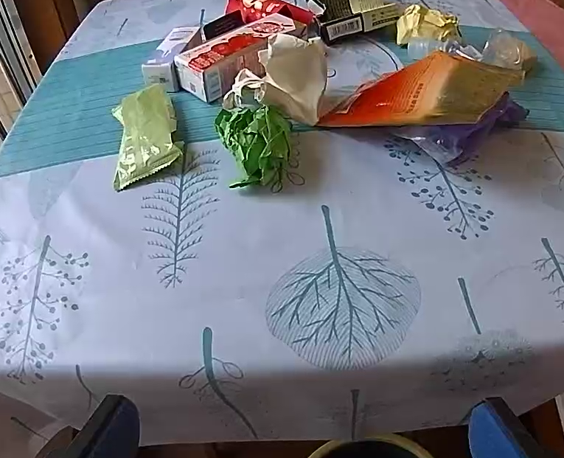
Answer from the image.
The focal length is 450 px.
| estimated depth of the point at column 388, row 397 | 28.2 cm |
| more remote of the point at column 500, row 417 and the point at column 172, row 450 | the point at column 172, row 450 |
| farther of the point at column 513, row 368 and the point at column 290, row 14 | the point at column 290, row 14 |
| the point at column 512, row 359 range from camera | 25.6 cm |
